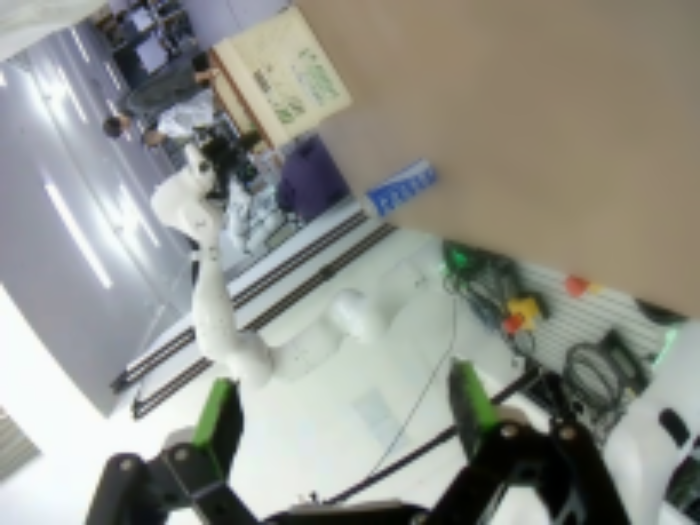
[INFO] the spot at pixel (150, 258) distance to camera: 15 feet
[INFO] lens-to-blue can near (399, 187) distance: 2 feet
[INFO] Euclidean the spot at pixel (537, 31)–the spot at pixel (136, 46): 30 feet
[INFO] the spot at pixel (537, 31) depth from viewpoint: 1 foot
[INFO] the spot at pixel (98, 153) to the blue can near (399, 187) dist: 18 feet
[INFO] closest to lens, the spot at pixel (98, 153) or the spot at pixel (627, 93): the spot at pixel (627, 93)
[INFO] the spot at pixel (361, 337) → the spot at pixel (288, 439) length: 2 feet
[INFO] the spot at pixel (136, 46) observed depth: 22 feet
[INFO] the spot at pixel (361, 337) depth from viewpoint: 3 feet
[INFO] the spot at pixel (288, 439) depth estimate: 5 feet
